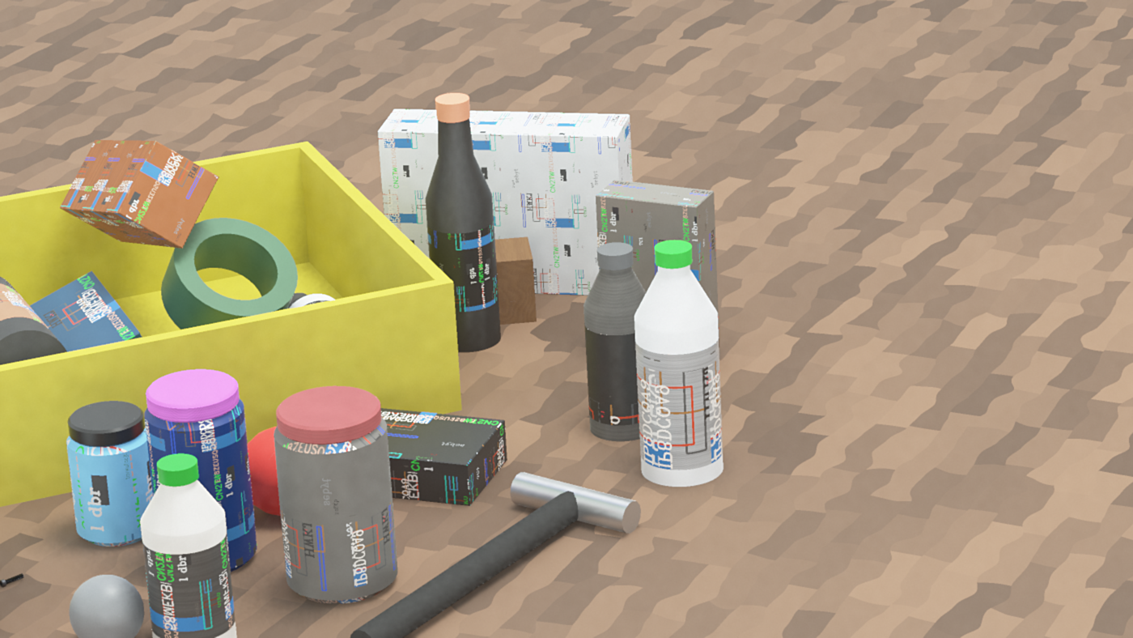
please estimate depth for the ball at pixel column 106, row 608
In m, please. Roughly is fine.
2.7 m
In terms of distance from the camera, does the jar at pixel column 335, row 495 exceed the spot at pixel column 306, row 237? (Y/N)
N
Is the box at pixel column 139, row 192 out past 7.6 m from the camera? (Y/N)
N
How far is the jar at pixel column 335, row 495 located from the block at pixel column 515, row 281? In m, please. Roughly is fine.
0.6 m
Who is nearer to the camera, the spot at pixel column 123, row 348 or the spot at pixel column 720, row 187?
the spot at pixel column 123, row 348
